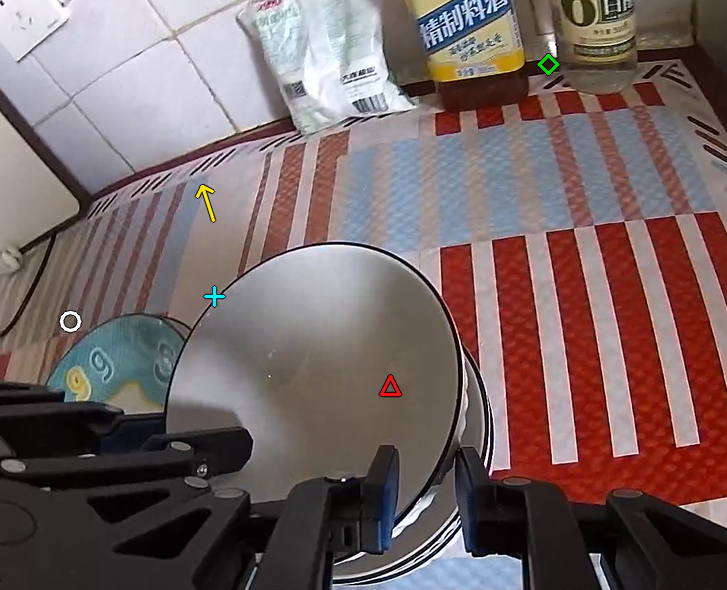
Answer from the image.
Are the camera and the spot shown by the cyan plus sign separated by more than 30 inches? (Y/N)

N

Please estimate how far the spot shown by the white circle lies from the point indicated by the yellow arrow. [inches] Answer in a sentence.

The actual distance between the spot shown by the white circle and the point indicated by the yellow arrow is close to 7 inches.

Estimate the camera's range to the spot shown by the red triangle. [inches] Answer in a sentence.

The range from the camera to the spot shown by the red triangle is 6 inches.

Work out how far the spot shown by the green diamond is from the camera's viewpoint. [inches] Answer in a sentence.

From the viewpoint of this photo, the spot shown by the green diamond is 15 inches away.

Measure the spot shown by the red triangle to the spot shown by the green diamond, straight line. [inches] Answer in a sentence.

Going straight from the spot shown by the red triangle to the spot shown by the green diamond covers 14 inches.

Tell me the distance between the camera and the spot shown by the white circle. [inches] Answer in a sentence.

Along the camera's viewing axis, the spot shown by the white circle is 18 inches out.

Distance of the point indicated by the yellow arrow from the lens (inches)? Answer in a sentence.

From the lens, the point indicated by the yellow arrow is about 18 inches away.

